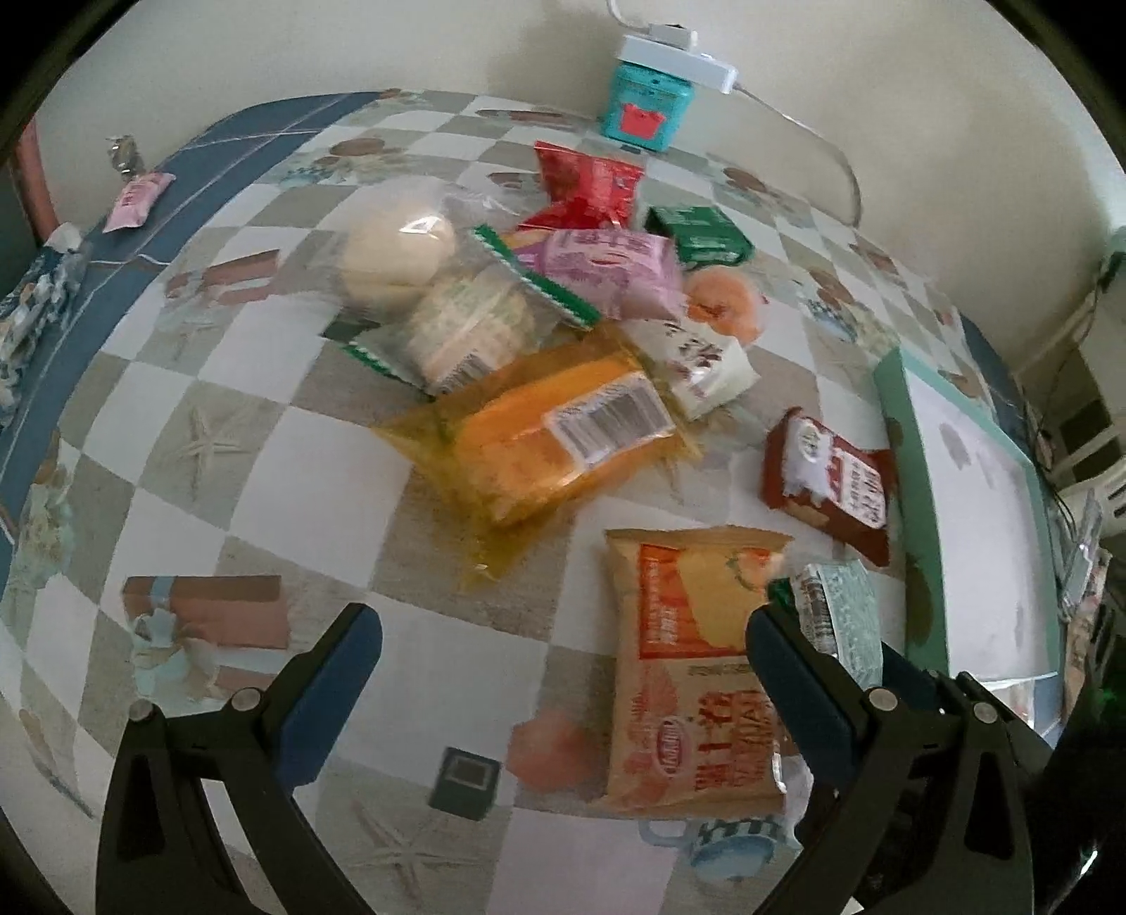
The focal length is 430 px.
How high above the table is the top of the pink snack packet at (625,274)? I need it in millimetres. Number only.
48
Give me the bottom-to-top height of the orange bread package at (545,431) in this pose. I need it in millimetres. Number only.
40
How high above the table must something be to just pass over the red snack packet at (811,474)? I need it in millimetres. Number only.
26
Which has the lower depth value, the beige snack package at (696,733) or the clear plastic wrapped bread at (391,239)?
beige snack package
